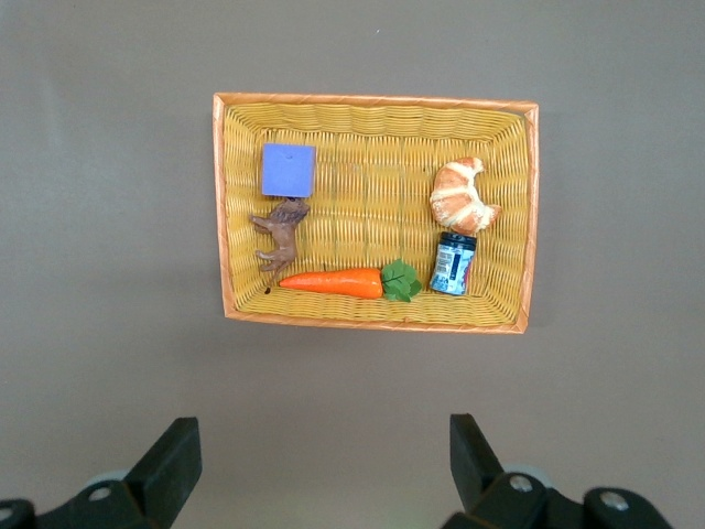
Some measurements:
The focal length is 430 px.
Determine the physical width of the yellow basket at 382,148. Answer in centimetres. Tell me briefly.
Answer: About 39.5 centimetres across.
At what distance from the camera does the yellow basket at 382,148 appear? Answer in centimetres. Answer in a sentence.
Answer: That's 57.0 centimetres.
